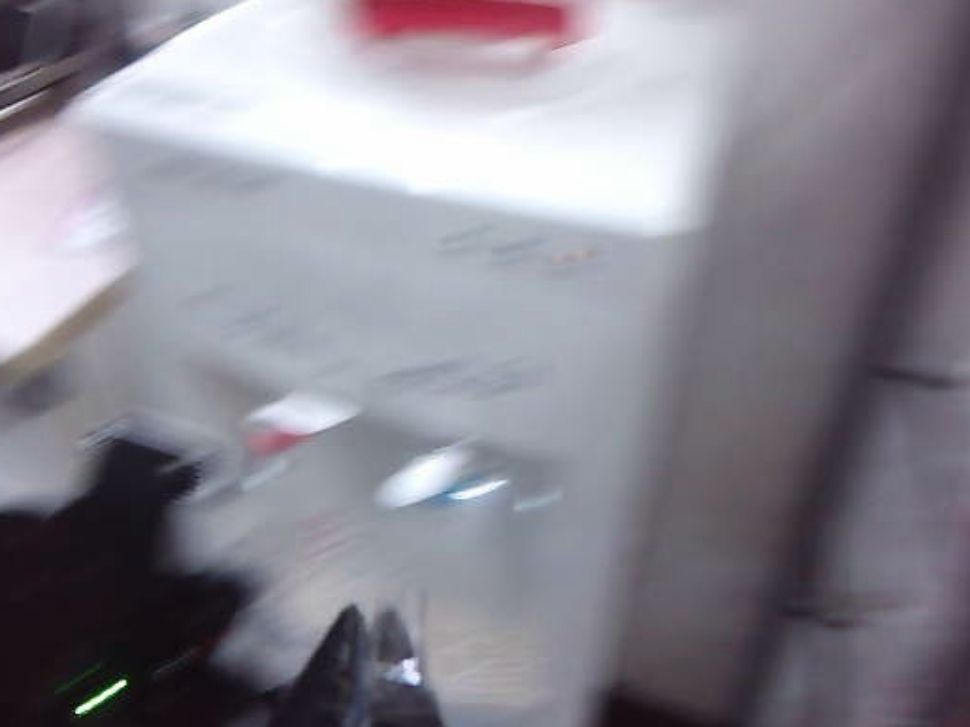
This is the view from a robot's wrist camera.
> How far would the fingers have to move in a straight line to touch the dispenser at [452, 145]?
31.6 centimeters
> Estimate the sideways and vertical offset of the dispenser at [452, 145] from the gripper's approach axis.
right 0.7 centimeters, then down 6.6 centimeters
